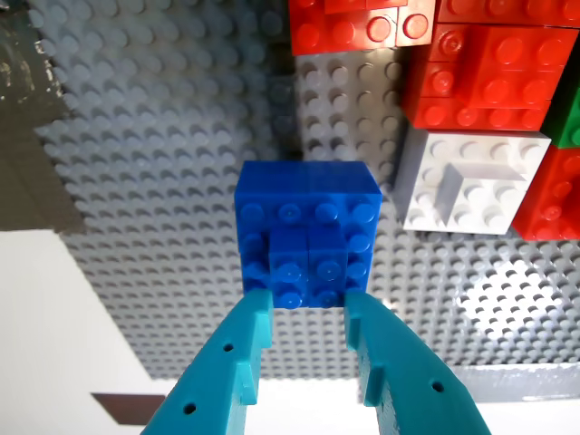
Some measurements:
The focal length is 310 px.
Input: Give me the range from the camera to point 222,22.
(A) 3.9cm (B) 1.8cm (C) 0.8cm (D) 8.4cm
Output: D
Input: Estimate the camera's range to point 175,131.
(A) 37.6cm (B) 10.2cm (C) 19.6cm
Output: B
Input: Could you tell me how far apart point 222,22 and point 175,131 really are?
(A) 3.5cm (B) 7.2cm (C) 5.1cm
Output: A
